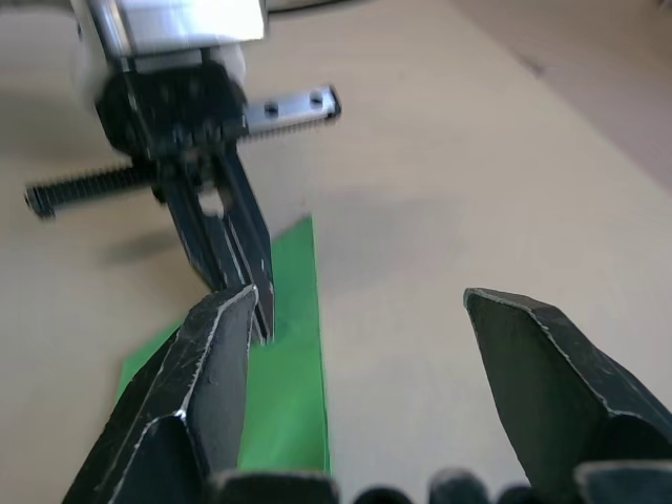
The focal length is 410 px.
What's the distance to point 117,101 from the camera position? Point 117,101 appears at a camera distance of 13.2 cm.
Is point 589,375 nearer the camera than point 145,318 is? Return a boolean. True
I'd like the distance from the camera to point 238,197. The camera is separated from point 238,197 by 14.9 cm.
